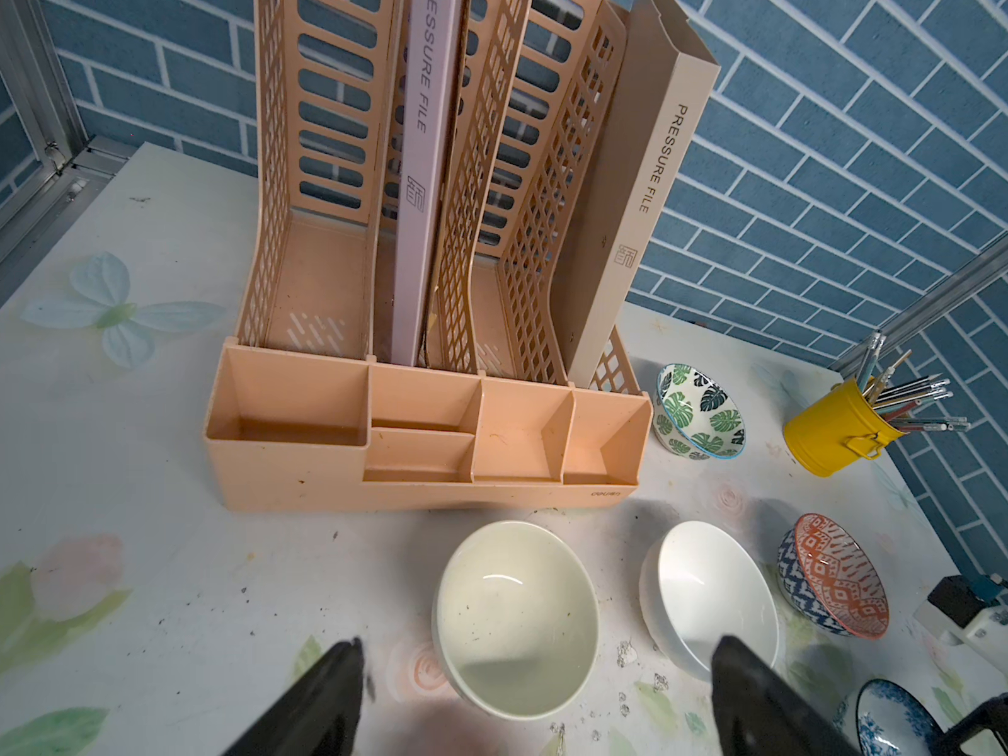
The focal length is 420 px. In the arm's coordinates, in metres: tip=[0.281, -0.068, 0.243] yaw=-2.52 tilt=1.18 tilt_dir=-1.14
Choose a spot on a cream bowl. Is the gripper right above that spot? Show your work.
Cream bowl: pixel (520, 615)
Spot straight below the gripper: (383, 715)
Error right in the image ≈ 0.088 m
Error up in the image ≈ 0.060 m
Image right, in the arm's axes = (cos(yaw), sin(yaw)) = (cos(-2.52), sin(-2.52)) = (-0.813, -0.582)
Image up, in the arm's axes = (-sin(yaw), cos(yaw)) = (0.582, -0.813)
Move = error right · image right + error up · image up = 0.088 · (-0.813, -0.582) + 0.060 · (0.582, -0.813) = (-0.037, -0.100) m
Goal = tip + move = (0.281, -0.068) + (-0.037, -0.100) = (0.244, -0.168) m
Distance to move = √((-0.037)² + (-0.100)²) = 0.107 m
Lined up (within 0.02 m)? 0.107 ≥ 0.02, so no
